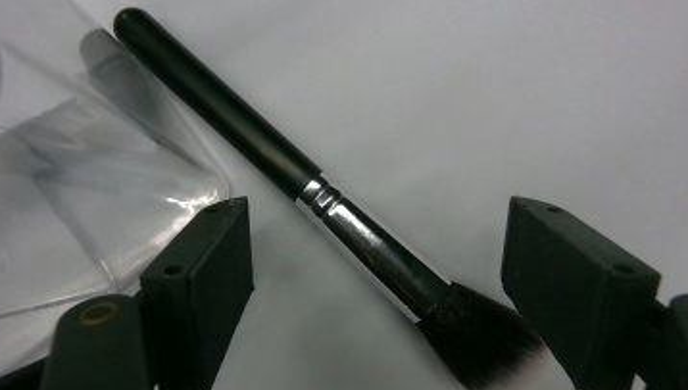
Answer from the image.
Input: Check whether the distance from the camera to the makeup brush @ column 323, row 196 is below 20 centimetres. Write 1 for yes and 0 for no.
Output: 1
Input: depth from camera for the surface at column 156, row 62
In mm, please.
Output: The camera is 121 millimetres from the surface at column 156, row 62.
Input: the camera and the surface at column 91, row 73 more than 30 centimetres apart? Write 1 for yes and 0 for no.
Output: 0
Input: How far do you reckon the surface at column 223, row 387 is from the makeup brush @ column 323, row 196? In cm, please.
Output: Straight line: 6.1 centimetres.
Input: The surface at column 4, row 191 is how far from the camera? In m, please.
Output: About 0.122 metres from the camera.
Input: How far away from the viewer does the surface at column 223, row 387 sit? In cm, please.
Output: Estimated at 11.8 centimetres.
